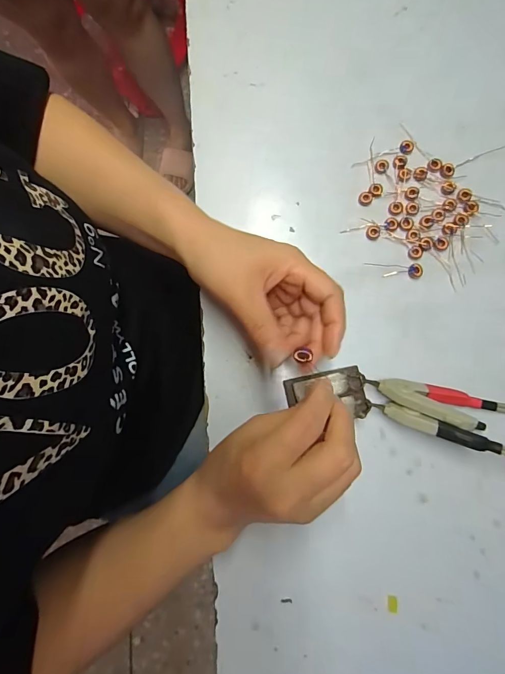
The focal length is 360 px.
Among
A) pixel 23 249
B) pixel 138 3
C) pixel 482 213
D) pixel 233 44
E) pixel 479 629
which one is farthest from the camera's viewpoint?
pixel 138 3

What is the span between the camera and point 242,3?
1.215 ft

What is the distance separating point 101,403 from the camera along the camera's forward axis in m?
0.247

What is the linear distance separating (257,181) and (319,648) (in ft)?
1.313

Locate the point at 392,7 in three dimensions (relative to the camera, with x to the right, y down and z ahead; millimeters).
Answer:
(154, -363, 364)

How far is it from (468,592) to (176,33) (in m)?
1.651

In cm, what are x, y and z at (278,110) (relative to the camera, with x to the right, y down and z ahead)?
(2.7, -23.5, 35.4)

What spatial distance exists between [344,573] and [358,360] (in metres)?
0.172

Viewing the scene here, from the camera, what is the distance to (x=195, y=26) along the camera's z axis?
0.367 m

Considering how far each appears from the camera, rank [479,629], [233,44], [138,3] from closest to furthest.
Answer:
[479,629], [233,44], [138,3]

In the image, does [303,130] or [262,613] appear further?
[303,130]

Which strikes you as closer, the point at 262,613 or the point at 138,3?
the point at 262,613

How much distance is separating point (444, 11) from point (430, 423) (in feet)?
1.433

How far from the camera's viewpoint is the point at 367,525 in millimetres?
317

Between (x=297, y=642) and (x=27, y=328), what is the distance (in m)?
0.308

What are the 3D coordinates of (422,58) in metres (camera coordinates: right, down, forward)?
(0.186, -0.305, 0.365)

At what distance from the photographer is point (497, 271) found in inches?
12.85

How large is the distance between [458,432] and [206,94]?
393mm

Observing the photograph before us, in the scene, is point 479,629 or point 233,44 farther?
point 233,44

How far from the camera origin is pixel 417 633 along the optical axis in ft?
0.987

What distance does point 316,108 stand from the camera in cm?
35.4

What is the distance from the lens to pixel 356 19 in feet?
1.203

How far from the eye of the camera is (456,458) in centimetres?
31.1
